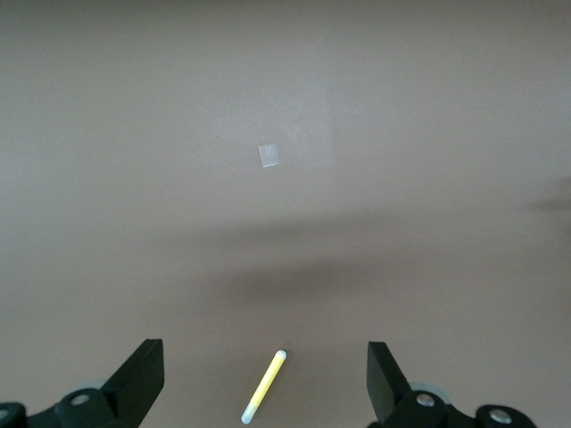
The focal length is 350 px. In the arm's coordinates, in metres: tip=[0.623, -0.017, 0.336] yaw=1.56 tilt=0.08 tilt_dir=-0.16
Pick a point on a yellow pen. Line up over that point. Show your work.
Yellow pen: pixel (264, 386)
Spot straight below the gripper: (283, 222)
Gap right in the image ≈ -0.035 m
Gap up in the image ≈ -0.254 m
Image right, in the arm's axes = (cos(yaw), sin(yaw)) = (cos(1.56), sin(1.56)) = (0.011, 1.000)
Image up, in the arm's axes = (-sin(yaw), cos(yaw)) = (-1.000, 0.011)
Move = gap right × image right + gap up × image up = -0.035 × (0.011, 1.000) + (-0.254) × (-1.000, 0.011) = (0.254, -0.038) m
Goal = tip + move = (0.623, -0.017) + (0.254, -0.038) = (0.877, -0.055) m
Length of the move = √(0.254² + (-0.038)²) = 0.257 m
Lined up before the move (within 0.02 m)? 0.257 ≥ 0.02, so no
